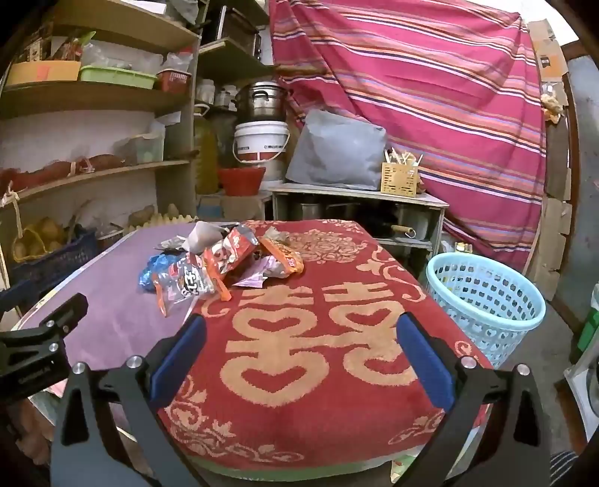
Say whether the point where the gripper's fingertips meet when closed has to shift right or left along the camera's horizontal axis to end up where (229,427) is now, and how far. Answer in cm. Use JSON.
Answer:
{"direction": "left", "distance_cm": 5.6}

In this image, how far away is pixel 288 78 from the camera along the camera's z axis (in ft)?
3.851

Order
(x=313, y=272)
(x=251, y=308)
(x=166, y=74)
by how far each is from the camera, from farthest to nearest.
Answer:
1. (x=166, y=74)
2. (x=313, y=272)
3. (x=251, y=308)

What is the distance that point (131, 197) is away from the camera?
0.849 m

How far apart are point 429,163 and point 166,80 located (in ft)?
4.373

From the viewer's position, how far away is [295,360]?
0.669 ft

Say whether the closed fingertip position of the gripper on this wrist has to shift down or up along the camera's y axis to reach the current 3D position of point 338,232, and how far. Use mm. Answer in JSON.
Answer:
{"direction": "up", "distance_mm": 70}

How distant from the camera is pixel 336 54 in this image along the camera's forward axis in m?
0.975

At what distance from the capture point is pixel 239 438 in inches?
4.83

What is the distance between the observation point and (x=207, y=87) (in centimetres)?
103.2

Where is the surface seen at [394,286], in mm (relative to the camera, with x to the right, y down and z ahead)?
(142, 62, 328)

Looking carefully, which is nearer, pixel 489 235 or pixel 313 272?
pixel 313 272

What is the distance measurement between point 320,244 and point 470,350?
0.371m

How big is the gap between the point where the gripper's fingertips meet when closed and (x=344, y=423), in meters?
0.107

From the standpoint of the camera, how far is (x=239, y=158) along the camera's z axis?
1151mm

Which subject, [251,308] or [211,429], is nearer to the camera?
[211,429]

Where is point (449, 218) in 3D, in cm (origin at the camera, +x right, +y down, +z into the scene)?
(89.0, -16.0, 116.1)

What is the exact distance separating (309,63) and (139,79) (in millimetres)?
989

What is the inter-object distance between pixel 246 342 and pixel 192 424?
11.1cm

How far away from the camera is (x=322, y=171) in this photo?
3.427ft

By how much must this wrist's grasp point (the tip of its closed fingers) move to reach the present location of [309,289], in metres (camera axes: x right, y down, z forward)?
(0.012, 0.027, 0.201)

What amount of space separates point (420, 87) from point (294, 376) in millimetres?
1426

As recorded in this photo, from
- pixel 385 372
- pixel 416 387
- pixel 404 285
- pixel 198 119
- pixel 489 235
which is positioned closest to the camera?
pixel 416 387

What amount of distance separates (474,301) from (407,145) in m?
0.955

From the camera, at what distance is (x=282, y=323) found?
10.11 inches

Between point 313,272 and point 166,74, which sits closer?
point 313,272

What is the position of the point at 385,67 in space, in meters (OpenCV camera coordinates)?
(0.481, -1.004, 0.944)
